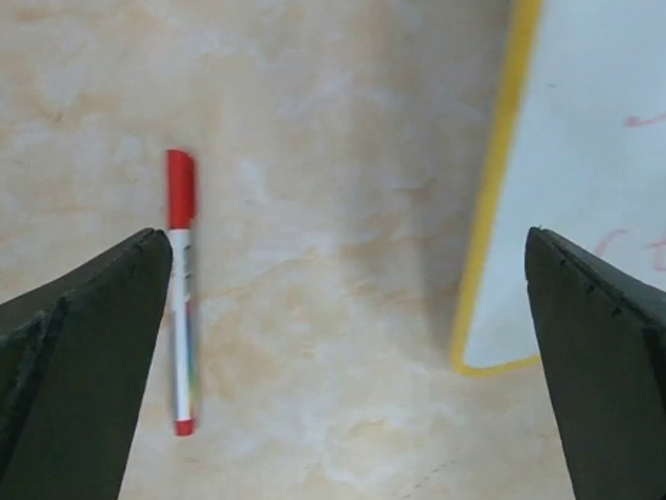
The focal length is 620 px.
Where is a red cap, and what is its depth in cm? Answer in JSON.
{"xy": [182, 169], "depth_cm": 32.1}
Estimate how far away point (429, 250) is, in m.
0.343
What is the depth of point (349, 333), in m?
0.326
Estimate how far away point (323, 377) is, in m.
0.319
